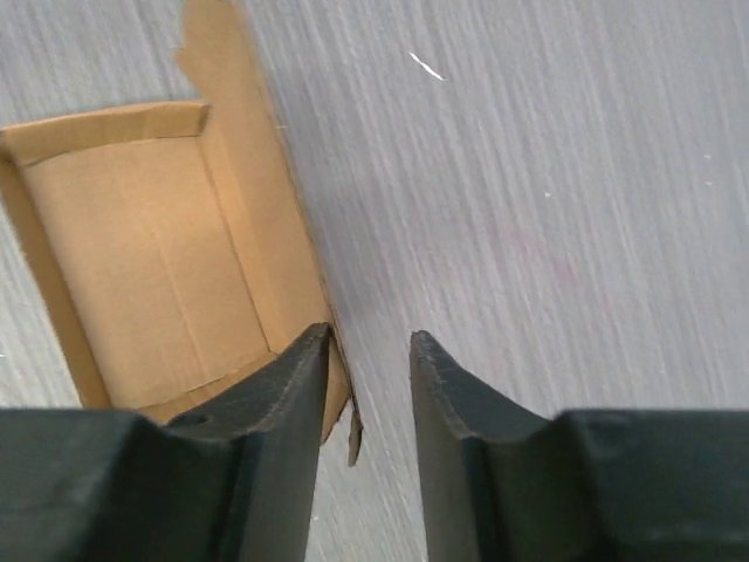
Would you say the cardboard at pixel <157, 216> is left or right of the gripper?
left
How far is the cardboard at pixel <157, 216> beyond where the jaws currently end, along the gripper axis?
8.5 cm
